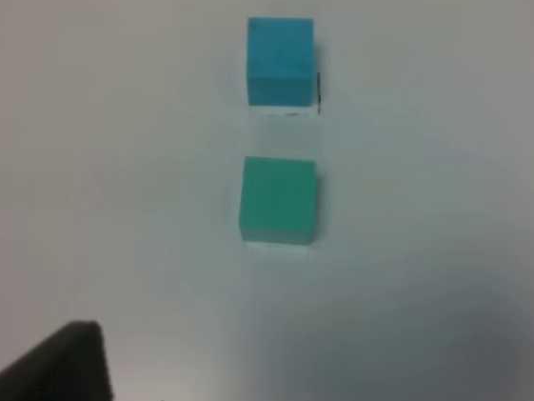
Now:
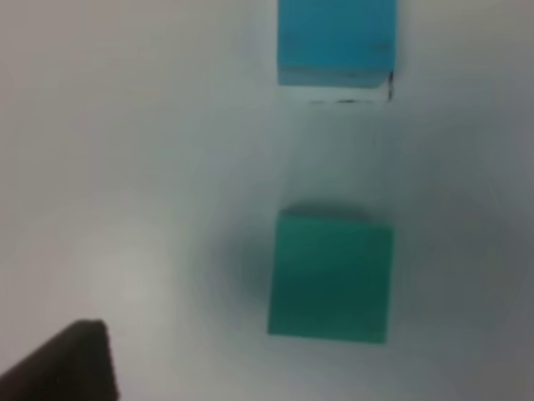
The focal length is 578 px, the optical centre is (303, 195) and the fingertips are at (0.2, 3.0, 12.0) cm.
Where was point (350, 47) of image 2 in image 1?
[288, 67]
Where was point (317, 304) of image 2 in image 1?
[267, 205]
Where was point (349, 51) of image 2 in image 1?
[288, 69]
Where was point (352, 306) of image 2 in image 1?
[290, 206]
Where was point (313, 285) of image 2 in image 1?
[265, 194]
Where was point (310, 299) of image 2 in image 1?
[263, 203]
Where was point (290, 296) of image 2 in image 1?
[251, 201]
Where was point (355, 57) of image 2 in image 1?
[291, 72]
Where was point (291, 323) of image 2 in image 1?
[251, 217]
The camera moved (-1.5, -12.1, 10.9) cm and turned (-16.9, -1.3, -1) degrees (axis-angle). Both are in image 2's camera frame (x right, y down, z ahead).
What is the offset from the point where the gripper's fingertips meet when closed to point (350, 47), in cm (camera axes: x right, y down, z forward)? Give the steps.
Match in image 1: (288, 67)
Lens distortion: small
With the camera's turn undone = (288, 67) rotated by (16.9, 1.3, 1) degrees = (304, -131)
Shift in y = -131 - 47 = -178 px
Pixels from centre = -131 - 195 = -326 px
Depth = (focal length * move down - pixels from centre * move ahead) / shift = (578 * (-12.1) - (-326) * 10.9) / (-178) = (-6993.8 - (-3553.4)) / (-178) = -3440.4 / (-178) = 19.3 cm
Right of the camera = (x - centre x) * depth / focal length = (350 - 303) * 19.3 / 578 = 1.6 cm
Down from the camera = (y - centre y) * depth / focal length = (47 - 195) * 19.3 / 578 = -4.9 cm
From the fingertips = (right, down, depth) - fingertips = (1.6, -4.9, 19.3) - (0.2, 3.0, 12.0) = (1.4, -7.9, 7.3) cm
Would closing now pinch that exact spot? no
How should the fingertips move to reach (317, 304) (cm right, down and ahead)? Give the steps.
Match in image 1: (267, 205)
Lens distortion: small
With the camera's turn undone = (267, 205) rotated by (16.9, 1.3, 1) degrees = (280, 30)
Shift in y = 30 - 304 = -274 px
Pixels from centre = 30 - 195 = -165 px
Depth = (focal length * move down - pixels from centre * move ahead) / shift = (578 * (-12.1) - (-165) * 10.9) / (-274) = (-6993.8 - (-1798.5)) / (-274) = -5195.3 / (-274) = 19.0 cm
Right of the camera = (x - centre x) * depth / focal length = (317 - 303) * 19.0 / 578 = 0.5 cm
Down from the camera = (y - centre y) * depth / focal length = (304 - 195) * 19.0 / 578 = 3.6 cm
From the fingertips = (right, down, depth) - fingertips = (0.5, 3.6, 19.0) - (0.2, 3.0, 12.0) = (0.3, 0.6, 7.0) cm
Would closing now pinch that exact spot? no
